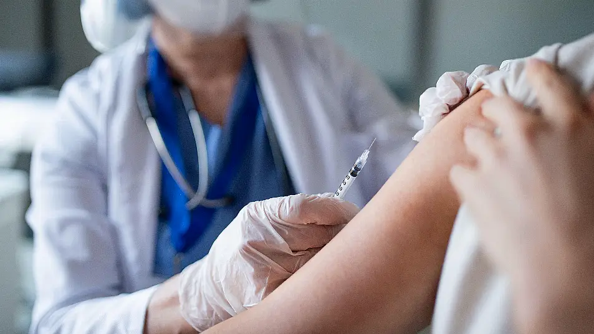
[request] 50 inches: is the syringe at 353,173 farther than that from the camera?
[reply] No
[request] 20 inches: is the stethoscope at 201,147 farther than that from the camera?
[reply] Yes
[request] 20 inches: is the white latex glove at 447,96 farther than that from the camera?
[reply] Yes
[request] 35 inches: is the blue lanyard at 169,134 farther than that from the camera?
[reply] Yes
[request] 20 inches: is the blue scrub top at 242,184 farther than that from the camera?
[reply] Yes
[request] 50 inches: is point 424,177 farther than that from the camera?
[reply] No
